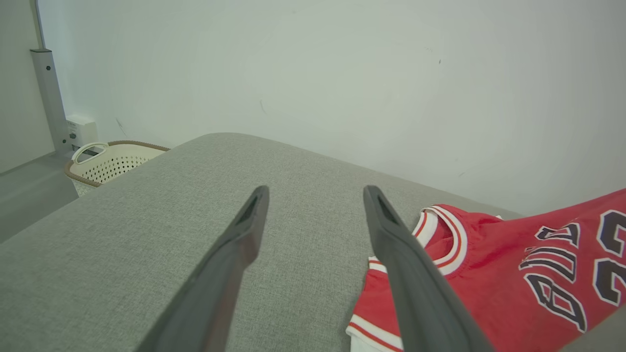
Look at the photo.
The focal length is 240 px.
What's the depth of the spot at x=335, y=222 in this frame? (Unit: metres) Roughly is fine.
Roughly 0.28 m.
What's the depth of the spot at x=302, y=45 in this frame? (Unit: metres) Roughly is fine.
Roughly 0.55 m.
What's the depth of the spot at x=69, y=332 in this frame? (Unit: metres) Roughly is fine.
Roughly 0.15 m.
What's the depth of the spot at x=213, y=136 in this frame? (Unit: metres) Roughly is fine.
Roughly 0.47 m.
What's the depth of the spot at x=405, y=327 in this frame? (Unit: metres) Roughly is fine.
Roughly 0.06 m.
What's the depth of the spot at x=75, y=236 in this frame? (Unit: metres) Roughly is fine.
Roughly 0.21 m.
